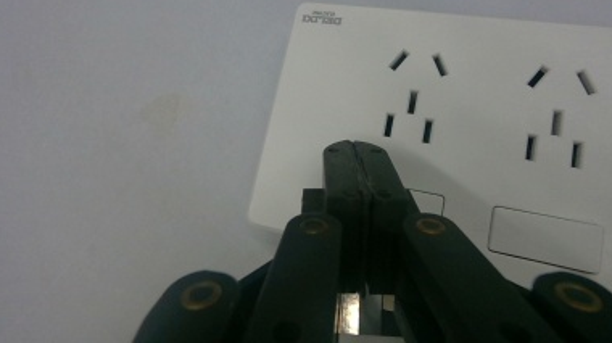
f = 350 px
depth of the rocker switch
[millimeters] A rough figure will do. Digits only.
104
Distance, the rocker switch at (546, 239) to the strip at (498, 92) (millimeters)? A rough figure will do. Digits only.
47
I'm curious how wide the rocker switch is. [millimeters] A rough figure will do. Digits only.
13
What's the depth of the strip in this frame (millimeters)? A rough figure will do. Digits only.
114
